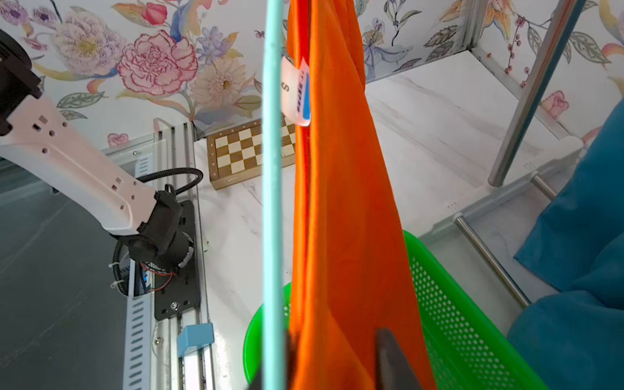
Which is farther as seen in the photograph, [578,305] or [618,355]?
[578,305]

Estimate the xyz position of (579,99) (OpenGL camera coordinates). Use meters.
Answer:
(0.513, 0.172, -0.582)

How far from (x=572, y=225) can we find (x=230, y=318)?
1.742ft

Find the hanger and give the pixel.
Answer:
(271, 186)

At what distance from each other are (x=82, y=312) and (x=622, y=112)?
81.2 centimetres

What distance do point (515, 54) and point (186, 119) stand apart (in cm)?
77.6

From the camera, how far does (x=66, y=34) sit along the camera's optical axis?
1.936 feet

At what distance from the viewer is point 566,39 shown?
309 mm

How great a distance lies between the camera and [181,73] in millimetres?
703

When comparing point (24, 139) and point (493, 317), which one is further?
point (493, 317)

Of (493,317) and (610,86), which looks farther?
(610,86)

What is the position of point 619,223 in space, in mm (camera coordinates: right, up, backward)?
(393, -34, -399)

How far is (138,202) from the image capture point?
18.68 inches

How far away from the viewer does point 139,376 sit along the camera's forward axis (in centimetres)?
52.4

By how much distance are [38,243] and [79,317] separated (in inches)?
7.88

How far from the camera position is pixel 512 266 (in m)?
0.50

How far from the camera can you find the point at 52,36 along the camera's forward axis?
23.16 inches

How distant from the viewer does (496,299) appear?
1.591ft
